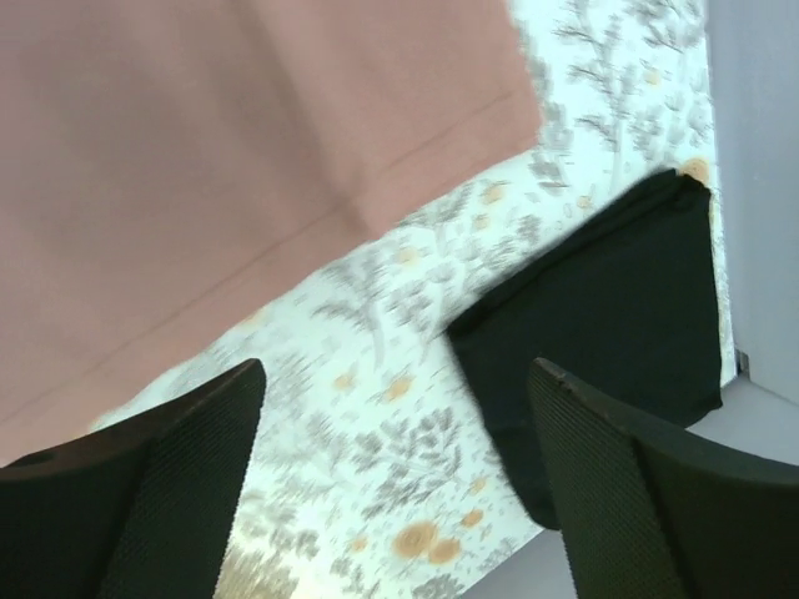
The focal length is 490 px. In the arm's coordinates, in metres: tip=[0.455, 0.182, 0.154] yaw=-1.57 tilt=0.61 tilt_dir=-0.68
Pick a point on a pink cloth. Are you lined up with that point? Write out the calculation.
Pink cloth: at (201, 150)
Spot straight below the gripper: (295, 247)
Error right in the image ≈ -0.041 m
Error up in the image ≈ 0.052 m
Image right, in the arm's axes = (cos(yaw), sin(yaw)) = (cos(-1.57), sin(-1.57)) = (0.001, -1.000)
Image up, in the arm's axes = (-sin(yaw), cos(yaw)) = (1.000, 0.001)
Move = error right * image right + error up * image up = -0.041 * (0.001, -1.000) + 0.052 * (1.000, 0.001) = (0.052, 0.041) m
Goal = tip + move = (0.455, 0.182) + (0.052, 0.041) = (0.507, 0.223) m
Distance to move = sqrt(0.052^2 + 0.041^2) = 0.066 m
Lined up (within 0.02 m)? 0.066 >= 0.02, so no
